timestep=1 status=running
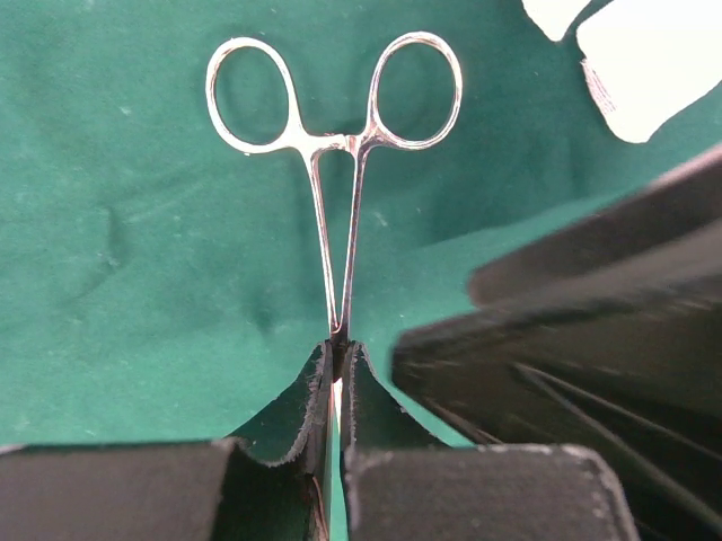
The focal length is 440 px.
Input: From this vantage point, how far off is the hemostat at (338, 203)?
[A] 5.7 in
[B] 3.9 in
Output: A
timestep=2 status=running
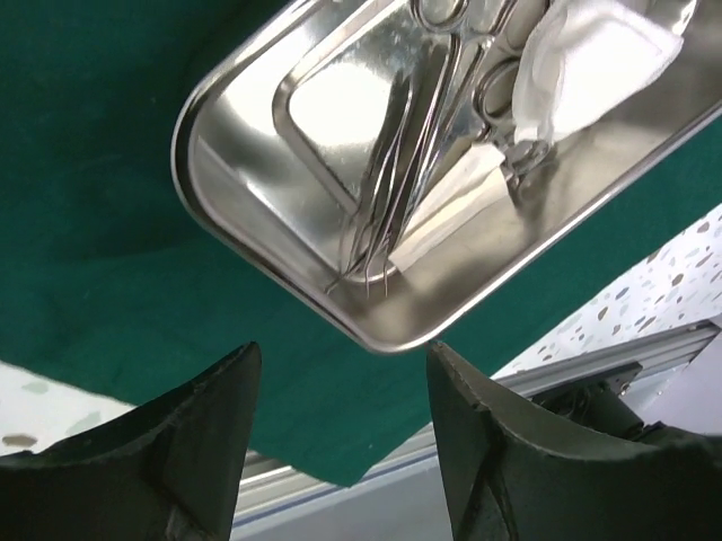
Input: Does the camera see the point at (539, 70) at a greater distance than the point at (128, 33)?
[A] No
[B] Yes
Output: B
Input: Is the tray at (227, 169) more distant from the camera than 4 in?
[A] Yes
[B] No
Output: A
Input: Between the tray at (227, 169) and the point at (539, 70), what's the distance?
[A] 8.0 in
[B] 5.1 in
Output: B
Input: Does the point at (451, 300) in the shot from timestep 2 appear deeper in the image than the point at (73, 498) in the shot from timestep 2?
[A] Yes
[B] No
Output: A
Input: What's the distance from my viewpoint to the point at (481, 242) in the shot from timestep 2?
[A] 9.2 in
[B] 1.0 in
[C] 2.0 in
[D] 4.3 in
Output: A
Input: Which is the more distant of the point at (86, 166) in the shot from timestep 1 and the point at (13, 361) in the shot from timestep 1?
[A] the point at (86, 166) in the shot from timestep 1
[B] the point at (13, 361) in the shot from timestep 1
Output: B
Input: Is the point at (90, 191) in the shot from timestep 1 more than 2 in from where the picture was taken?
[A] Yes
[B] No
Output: A
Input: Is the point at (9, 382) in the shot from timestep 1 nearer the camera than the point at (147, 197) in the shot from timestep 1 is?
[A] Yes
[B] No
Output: B
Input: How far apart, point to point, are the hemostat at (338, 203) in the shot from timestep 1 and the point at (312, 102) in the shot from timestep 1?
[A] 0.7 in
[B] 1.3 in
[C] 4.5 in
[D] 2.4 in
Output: B
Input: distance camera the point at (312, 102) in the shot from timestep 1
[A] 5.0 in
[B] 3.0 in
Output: A
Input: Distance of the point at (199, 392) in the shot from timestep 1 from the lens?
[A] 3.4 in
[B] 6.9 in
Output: B
